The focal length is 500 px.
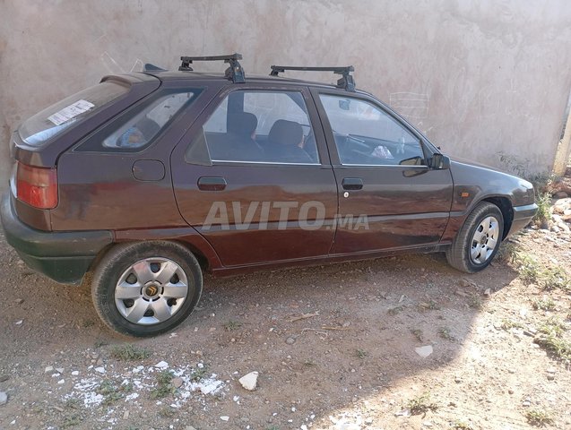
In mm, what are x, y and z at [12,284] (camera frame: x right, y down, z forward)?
(-2070, 526, 3807)

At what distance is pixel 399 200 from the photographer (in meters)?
3.90

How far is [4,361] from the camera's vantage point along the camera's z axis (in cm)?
298

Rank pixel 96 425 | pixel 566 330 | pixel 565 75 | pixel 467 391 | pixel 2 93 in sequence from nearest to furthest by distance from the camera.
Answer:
1. pixel 96 425
2. pixel 467 391
3. pixel 566 330
4. pixel 2 93
5. pixel 565 75

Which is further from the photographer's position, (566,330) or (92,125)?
(566,330)

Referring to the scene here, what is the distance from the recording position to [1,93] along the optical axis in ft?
16.3

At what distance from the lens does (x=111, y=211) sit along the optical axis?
9.64 ft

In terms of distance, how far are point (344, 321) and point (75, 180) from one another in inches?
81.3

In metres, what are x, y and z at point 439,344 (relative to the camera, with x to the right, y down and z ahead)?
(1.08, 0.90, 3.51)

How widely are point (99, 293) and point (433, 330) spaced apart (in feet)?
7.64

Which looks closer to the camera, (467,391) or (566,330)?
(467,391)

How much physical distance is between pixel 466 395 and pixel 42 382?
2459 millimetres

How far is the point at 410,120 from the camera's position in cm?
685

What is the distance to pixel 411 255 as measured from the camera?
196 inches

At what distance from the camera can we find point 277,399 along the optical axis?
9.35ft

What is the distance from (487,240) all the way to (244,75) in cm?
272

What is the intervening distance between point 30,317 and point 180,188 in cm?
143

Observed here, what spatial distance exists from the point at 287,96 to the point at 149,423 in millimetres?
2263

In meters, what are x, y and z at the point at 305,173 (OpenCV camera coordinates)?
(0.14, -0.29, 3.48)

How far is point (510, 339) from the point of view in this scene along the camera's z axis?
3660 mm

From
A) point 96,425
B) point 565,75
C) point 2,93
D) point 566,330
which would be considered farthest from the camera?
point 565,75

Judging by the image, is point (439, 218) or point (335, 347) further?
point (439, 218)

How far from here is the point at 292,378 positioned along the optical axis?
3027 millimetres
